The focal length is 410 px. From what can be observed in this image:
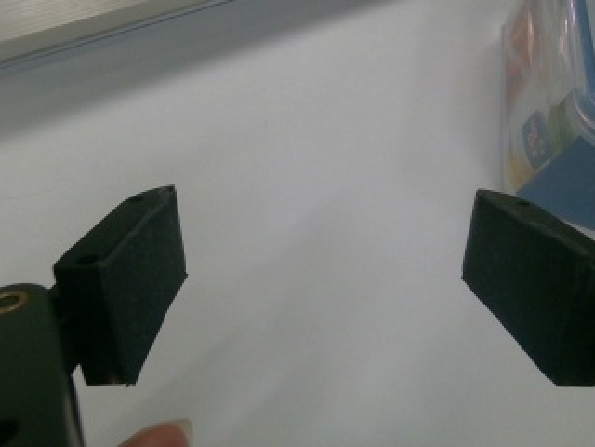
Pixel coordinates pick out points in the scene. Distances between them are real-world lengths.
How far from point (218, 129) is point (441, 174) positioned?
121 millimetres

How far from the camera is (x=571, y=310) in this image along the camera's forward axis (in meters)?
0.07

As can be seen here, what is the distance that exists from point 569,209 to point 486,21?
186 mm

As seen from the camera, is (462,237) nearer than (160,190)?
No

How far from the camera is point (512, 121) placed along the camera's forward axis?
9.17 inches

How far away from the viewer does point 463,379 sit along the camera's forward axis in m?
0.16

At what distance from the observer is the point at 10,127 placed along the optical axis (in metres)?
0.18

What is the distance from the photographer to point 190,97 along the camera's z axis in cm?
21.3

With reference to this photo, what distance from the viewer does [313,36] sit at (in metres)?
0.26

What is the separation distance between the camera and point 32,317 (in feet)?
0.22

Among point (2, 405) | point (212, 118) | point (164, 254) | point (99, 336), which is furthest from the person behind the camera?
point (212, 118)

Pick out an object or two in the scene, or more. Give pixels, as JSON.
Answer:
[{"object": "container", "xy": [592, 121]}]

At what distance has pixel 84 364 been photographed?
0.08m

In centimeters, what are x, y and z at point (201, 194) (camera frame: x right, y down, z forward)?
(-4.4, -1.3, 18.4)

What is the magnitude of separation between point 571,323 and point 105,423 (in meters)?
0.14

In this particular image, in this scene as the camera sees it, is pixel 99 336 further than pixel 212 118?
No

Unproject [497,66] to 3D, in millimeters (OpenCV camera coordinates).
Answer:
(141, -110, 282)

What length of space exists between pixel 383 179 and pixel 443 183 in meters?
0.03
